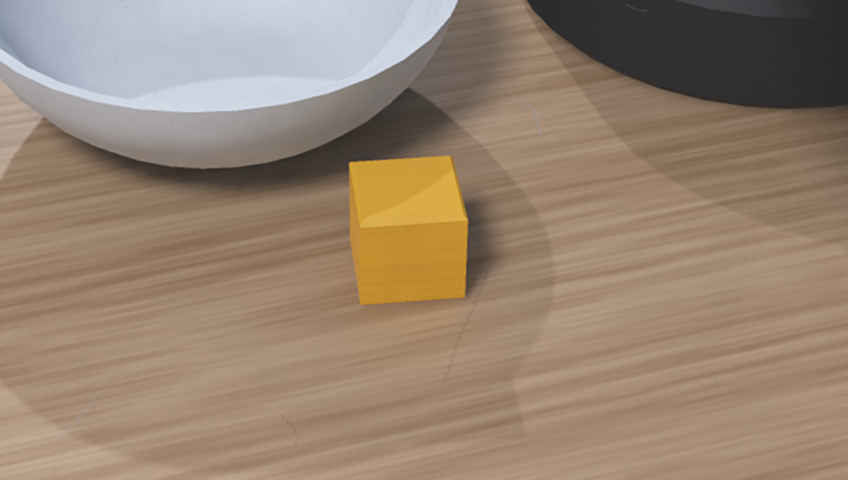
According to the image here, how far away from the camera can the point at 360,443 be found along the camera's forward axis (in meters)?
0.414

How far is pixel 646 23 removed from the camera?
1.660 feet

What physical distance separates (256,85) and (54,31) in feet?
0.185

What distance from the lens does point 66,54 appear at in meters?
0.512

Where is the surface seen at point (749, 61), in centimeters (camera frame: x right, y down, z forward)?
(8.5, -4.7, 50.1)

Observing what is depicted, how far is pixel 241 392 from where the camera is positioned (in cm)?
42.5

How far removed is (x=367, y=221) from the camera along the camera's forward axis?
17.08 inches

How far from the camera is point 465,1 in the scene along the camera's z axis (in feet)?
1.815

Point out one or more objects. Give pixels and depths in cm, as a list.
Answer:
- cube [407,230]: 43.6 cm

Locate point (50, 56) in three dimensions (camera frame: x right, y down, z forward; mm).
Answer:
(-99, -48, 507)

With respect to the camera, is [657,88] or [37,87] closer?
[37,87]

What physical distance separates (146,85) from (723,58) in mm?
152

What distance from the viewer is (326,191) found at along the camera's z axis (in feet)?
1.583

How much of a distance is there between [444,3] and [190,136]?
2.97 inches

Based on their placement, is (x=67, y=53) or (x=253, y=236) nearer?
(x=253, y=236)

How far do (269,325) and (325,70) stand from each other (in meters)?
0.099

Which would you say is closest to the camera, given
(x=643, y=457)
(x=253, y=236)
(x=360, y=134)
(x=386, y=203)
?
(x=643, y=457)

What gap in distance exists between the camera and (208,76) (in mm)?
514
